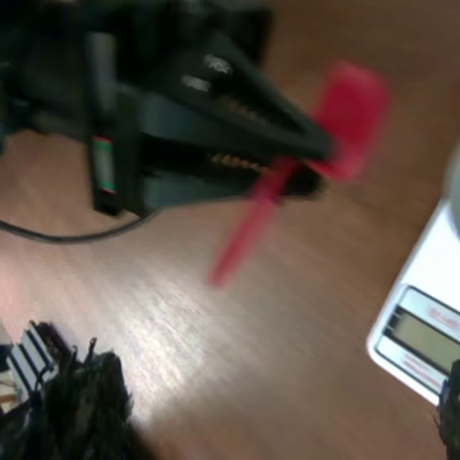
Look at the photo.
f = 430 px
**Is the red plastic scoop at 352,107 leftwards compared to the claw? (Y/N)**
N

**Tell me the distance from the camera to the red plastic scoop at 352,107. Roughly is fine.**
20 centimeters

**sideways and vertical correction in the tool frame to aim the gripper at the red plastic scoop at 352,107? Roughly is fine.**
3 centimeters to the right, 4 centimeters up

